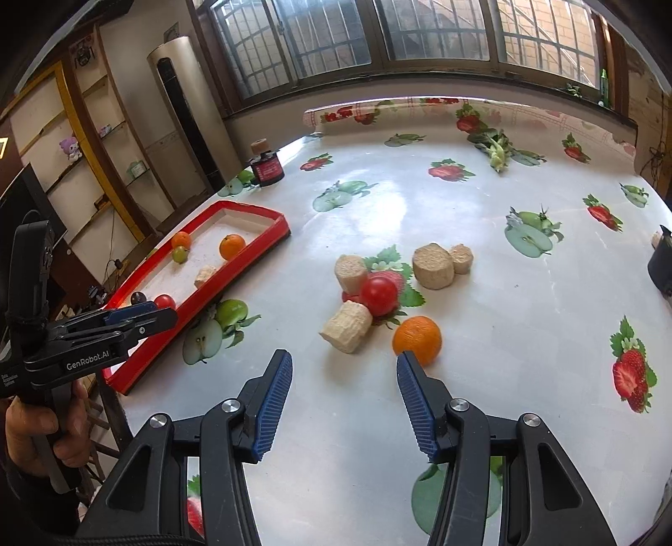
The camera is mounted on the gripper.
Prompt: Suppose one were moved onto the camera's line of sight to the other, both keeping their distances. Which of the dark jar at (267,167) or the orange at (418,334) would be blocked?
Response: the dark jar

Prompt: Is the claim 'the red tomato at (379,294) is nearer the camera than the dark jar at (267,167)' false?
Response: no

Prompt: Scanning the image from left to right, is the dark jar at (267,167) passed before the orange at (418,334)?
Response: yes

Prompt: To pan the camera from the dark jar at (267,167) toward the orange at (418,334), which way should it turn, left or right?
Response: right

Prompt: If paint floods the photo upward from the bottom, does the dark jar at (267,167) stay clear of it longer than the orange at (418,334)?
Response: yes

